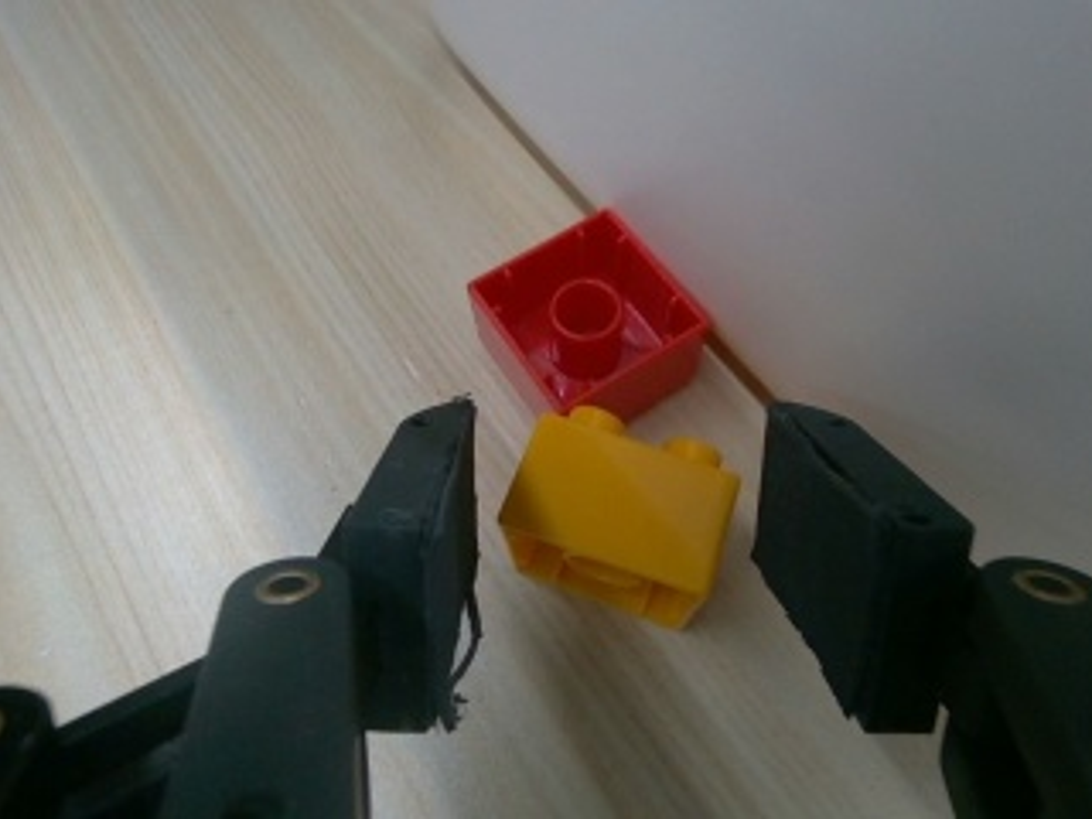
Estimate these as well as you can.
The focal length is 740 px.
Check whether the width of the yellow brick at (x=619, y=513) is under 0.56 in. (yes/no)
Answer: No.
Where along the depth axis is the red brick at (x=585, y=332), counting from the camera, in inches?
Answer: 5.5 in.
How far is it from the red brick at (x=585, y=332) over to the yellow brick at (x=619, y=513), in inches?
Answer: 1.7 in.
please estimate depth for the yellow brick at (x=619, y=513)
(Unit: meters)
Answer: 0.106 m.
